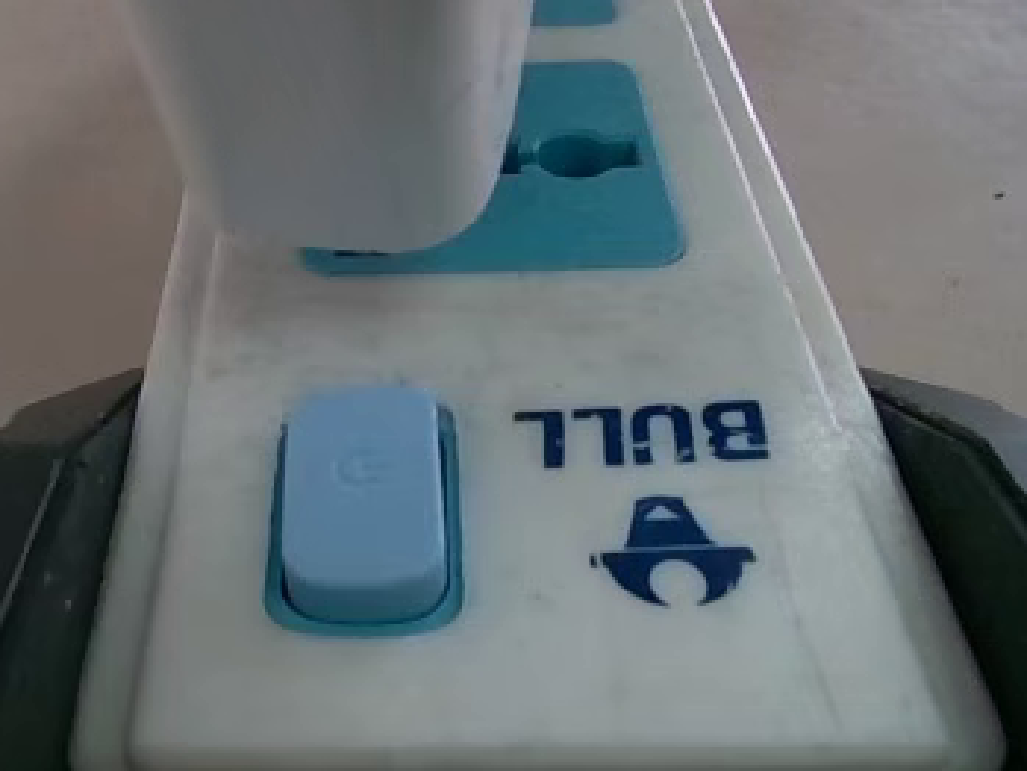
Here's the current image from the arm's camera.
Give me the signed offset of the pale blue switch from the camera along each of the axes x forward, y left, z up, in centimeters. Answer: [7.7, 0.1, -1.2]
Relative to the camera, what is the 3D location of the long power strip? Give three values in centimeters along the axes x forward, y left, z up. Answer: [7.0, -1.9, -2.2]
